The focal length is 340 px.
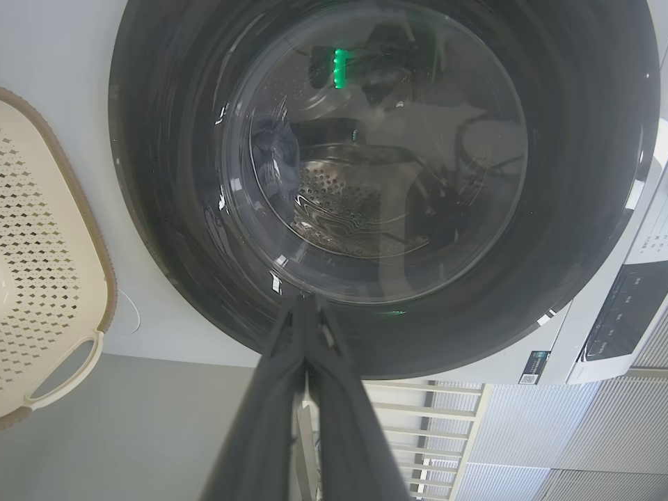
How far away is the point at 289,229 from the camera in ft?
1.268

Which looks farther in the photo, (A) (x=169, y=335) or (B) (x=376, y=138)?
(A) (x=169, y=335)

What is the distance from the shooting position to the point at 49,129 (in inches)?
12.77

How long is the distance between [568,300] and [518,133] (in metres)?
0.161

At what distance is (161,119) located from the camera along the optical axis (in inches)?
11.31

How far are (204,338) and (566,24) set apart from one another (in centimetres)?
51.1

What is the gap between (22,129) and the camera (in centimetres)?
31.1

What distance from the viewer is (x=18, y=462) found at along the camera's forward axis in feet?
1.324

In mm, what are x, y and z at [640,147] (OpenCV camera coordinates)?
(234, -79, 262)

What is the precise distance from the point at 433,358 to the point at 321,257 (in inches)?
6.50

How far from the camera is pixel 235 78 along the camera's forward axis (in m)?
0.293

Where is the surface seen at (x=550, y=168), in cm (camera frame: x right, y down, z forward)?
(17.9, -6.8, 28.9)

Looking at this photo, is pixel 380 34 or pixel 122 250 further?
pixel 122 250

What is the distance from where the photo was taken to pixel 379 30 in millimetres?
281

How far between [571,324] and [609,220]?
16.7 cm

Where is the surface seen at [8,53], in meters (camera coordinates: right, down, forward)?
(-0.326, -0.197, 0.302)

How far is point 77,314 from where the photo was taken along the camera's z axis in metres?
0.392

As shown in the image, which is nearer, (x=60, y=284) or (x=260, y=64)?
(x=260, y=64)

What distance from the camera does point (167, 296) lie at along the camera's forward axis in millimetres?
441

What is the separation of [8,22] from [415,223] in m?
0.448

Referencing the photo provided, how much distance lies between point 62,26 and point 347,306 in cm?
39.2
